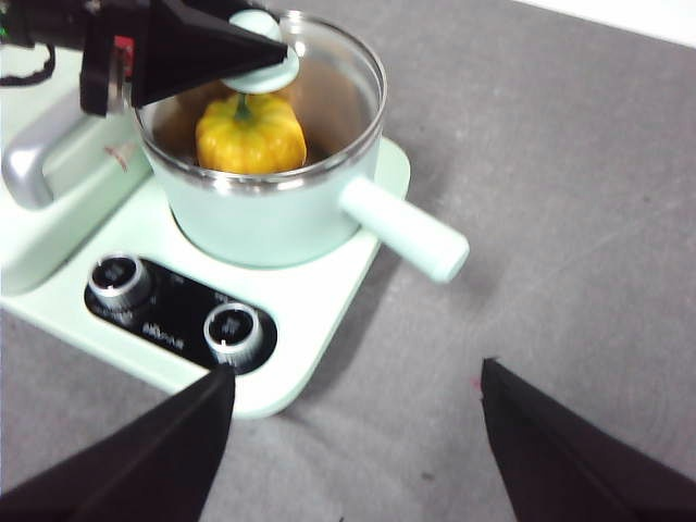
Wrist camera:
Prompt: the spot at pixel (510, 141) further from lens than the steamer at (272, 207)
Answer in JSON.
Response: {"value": true}

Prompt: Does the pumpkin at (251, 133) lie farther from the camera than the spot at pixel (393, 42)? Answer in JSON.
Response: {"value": false}

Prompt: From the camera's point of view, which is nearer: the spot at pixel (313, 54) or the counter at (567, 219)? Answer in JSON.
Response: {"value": "spot at pixel (313, 54)"}

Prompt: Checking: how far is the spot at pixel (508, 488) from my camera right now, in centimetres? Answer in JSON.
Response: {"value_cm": 10.5}

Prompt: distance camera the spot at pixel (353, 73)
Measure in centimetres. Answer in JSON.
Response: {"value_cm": 33.0}

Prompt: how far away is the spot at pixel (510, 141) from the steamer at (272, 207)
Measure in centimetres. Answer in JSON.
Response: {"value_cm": 31.3}

